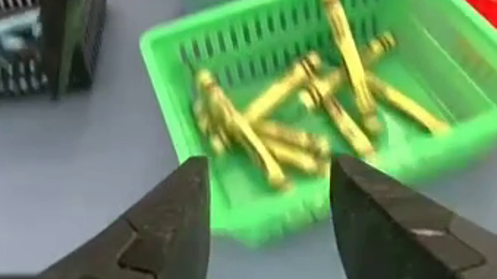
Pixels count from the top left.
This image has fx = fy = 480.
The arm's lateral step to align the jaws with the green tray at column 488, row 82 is 0.11 meters right.
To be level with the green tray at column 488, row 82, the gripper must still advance 0.11 meters.
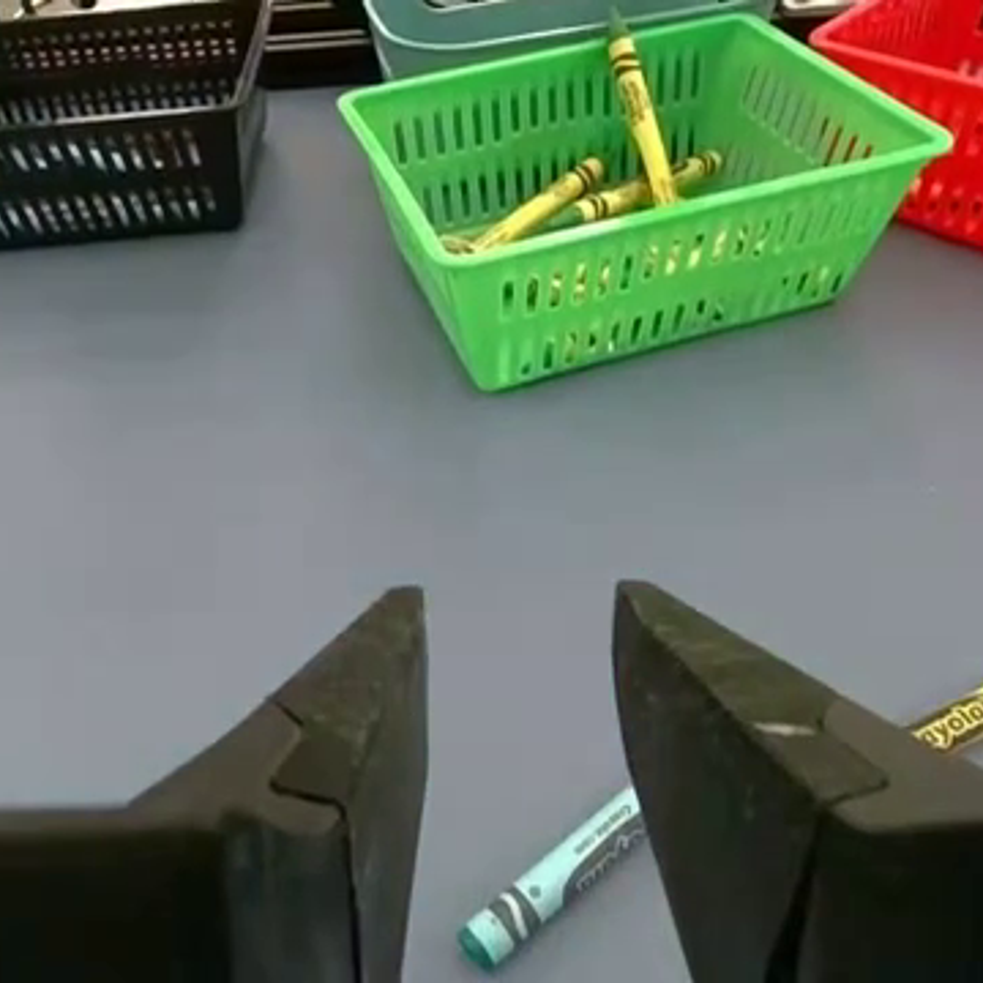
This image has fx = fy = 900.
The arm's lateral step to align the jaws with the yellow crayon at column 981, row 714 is 0.10 meters right.
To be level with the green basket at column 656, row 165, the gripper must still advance 0.22 meters.
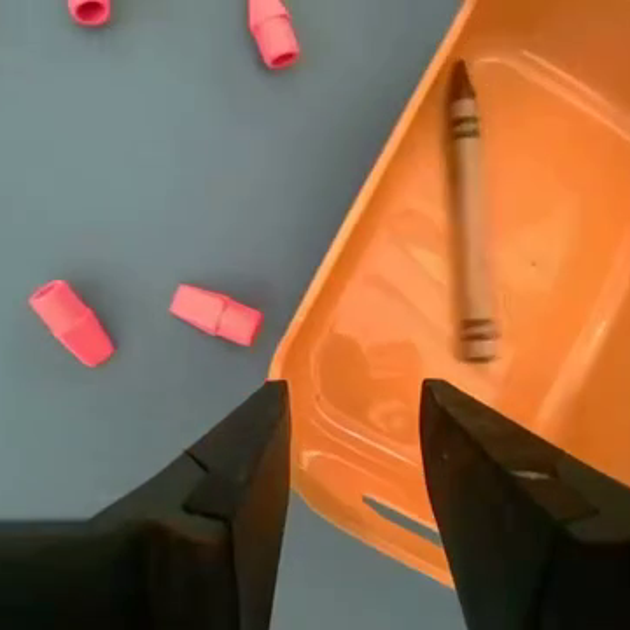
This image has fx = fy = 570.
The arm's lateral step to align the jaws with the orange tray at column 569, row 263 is 0.07 meters right.
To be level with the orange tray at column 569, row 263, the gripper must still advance 0.08 meters.
